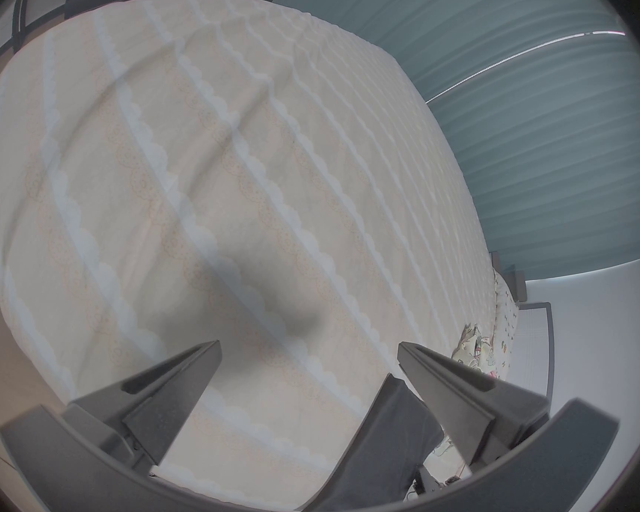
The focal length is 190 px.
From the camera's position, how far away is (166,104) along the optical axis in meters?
0.110

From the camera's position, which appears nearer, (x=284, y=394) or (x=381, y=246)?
(x=284, y=394)

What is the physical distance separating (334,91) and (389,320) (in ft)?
1.203

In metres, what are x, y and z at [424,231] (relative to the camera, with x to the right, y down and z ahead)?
(0.210, -0.049, 0.360)

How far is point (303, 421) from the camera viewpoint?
0.488 ft

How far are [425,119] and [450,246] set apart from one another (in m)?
0.578

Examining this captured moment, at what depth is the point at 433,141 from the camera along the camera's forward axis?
0.604m

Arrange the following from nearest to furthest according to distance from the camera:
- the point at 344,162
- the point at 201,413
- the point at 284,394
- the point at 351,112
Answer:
the point at 201,413
the point at 284,394
the point at 344,162
the point at 351,112

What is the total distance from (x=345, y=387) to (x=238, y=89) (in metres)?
0.342

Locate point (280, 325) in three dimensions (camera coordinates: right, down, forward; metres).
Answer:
(-0.033, 0.058, 0.153)

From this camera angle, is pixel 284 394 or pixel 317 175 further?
pixel 317 175

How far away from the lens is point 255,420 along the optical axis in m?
0.124

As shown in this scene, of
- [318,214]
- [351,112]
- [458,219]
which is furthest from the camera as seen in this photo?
[458,219]

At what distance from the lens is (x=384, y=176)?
0.293 meters

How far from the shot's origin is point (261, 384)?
134 mm

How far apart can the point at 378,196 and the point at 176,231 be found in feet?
0.833

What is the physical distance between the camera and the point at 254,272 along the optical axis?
14.7 cm

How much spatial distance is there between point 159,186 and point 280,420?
215 millimetres

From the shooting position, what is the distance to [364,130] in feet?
0.933

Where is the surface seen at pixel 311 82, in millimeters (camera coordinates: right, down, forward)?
(-9, -262, 229)

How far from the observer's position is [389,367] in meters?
0.236

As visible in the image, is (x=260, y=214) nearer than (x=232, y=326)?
No

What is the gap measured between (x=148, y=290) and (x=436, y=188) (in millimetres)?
607
